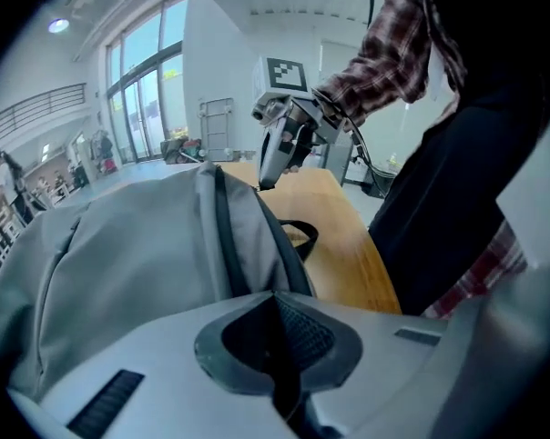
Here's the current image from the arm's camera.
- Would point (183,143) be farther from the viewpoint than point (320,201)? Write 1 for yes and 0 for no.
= 1
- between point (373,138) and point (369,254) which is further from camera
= point (373,138)
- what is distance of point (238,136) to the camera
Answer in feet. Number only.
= 7.0
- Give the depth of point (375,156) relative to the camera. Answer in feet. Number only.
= 7.0
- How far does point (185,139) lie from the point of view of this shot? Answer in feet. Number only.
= 7.1
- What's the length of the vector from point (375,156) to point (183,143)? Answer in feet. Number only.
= 11.9
